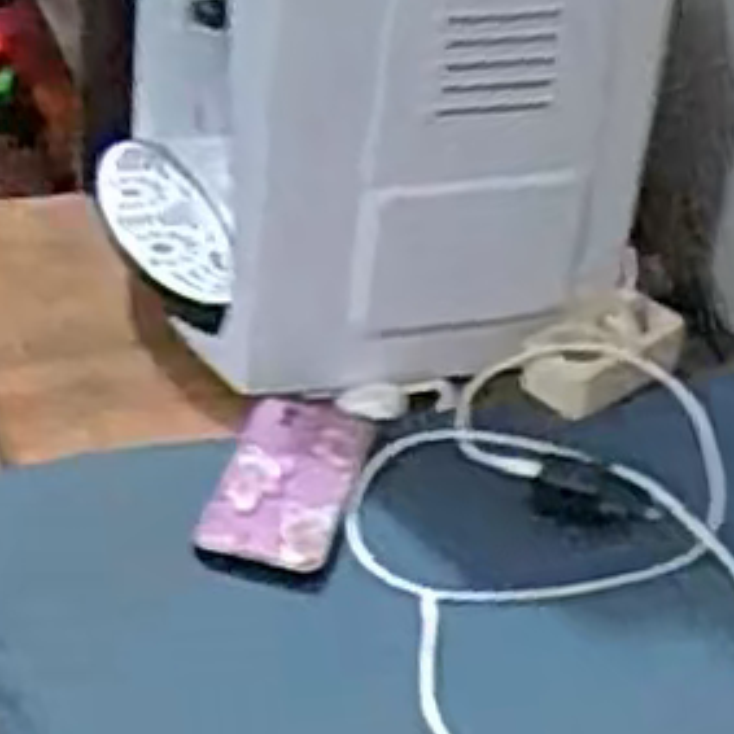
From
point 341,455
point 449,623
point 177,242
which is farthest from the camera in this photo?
point 177,242

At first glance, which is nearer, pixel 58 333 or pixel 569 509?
pixel 569 509

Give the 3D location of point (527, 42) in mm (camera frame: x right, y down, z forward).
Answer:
(102, -207, 1092)

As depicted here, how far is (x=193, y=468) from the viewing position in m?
1.049

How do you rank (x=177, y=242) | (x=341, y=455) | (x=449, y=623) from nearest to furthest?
(x=449, y=623), (x=341, y=455), (x=177, y=242)

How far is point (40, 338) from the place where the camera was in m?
1.264

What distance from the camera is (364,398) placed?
117.3cm

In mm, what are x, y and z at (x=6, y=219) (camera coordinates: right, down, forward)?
(-282, -116, 1313)

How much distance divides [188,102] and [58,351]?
220 mm

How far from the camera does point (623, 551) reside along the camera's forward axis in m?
1.035

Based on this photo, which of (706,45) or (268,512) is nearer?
(268,512)

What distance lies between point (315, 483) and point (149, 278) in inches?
9.26

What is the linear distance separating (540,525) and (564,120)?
0.260m

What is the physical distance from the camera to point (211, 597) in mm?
973

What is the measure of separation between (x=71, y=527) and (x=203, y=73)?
399 millimetres

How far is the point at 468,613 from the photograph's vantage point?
989 mm

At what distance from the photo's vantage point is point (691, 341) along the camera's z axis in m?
1.184

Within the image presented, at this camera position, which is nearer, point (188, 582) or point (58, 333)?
point (188, 582)

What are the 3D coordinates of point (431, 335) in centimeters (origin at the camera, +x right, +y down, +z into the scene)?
(4.6, -2.2, 121.6)

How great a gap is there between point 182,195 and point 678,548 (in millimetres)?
461

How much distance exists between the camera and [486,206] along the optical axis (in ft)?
3.729

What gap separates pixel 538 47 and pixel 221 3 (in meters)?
0.216

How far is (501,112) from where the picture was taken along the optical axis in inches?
43.75
